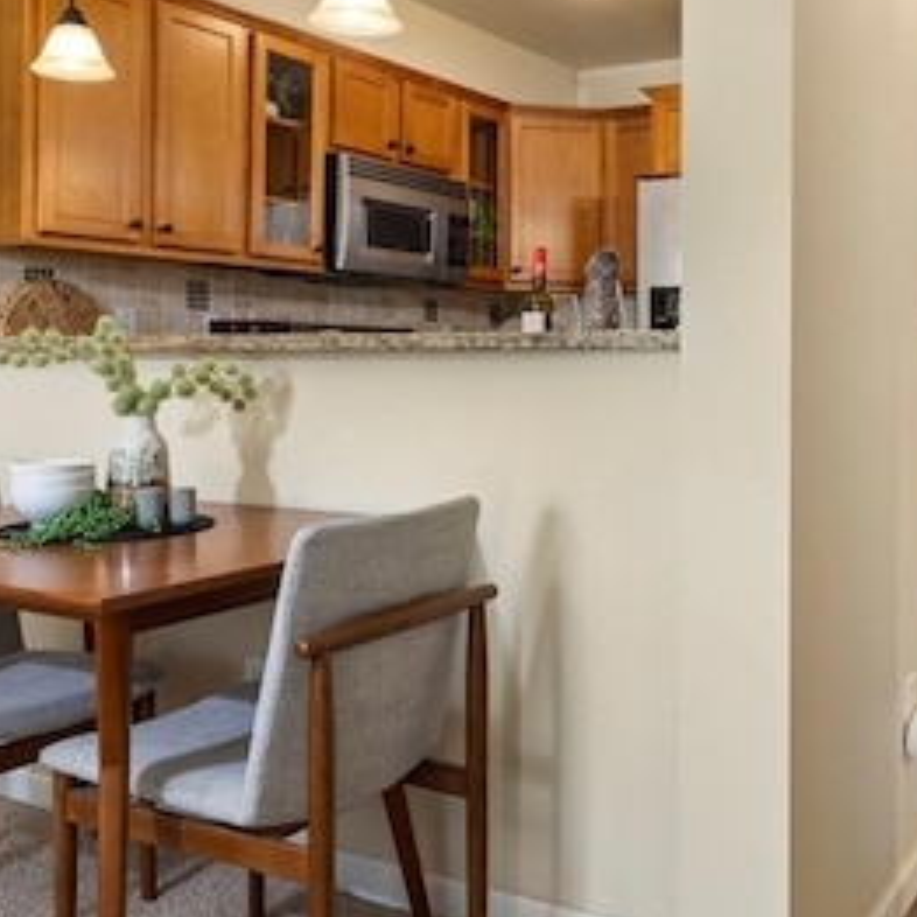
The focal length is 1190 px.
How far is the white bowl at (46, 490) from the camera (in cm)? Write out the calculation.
Opposite edges: (7, 489), (95, 489)
Actual size ≈ 16.4 cm
Size in the image = 95 − 7 = 88 px
Distance from the camera = focal length × actual size / size in the image = 1190 × 16.4 / 88 = 221.8 cm
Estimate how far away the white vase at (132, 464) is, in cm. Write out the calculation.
Opposite edges: (126, 414), (126, 505)
Actual size ≈ 17.2 cm
Size in the image = 505 − 414 = 91 px
Distance from the camera = focal length × actual size / size in the image = 1190 × 17.2 / 91 = 224.9 cm
